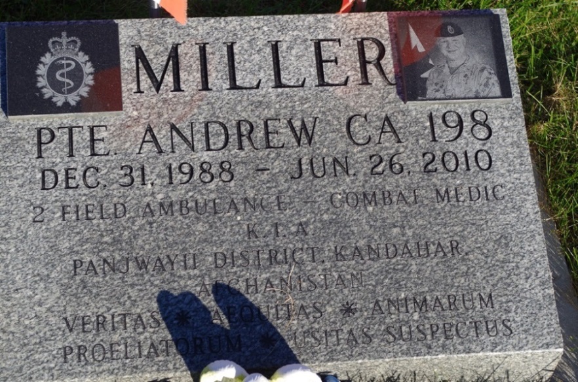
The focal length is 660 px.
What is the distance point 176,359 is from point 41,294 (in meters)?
0.65

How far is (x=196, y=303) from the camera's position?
112 inches

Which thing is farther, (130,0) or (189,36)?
(130,0)

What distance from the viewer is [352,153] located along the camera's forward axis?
10.0ft

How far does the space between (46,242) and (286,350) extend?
1.15 metres

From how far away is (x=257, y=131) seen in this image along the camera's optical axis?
10.1ft

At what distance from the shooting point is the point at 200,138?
9.95 ft

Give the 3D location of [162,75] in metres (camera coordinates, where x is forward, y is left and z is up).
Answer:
(3.10, 0.60, 0.55)

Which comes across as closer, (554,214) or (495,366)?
(495,366)

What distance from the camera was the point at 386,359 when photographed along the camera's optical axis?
9.31 ft

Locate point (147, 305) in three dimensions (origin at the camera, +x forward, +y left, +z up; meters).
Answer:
(2.84, 0.61, -0.50)

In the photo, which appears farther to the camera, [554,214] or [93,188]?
[554,214]

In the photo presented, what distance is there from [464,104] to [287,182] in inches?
37.0

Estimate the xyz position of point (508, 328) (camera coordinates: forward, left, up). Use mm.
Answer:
(2898, -970, -607)

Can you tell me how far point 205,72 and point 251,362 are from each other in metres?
1.36

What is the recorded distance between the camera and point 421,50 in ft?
10.3

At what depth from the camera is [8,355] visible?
2764 millimetres

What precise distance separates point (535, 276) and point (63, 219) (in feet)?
6.99

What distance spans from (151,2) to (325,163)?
1.18 meters

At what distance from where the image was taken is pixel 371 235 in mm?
2969

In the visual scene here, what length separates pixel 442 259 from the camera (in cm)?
296
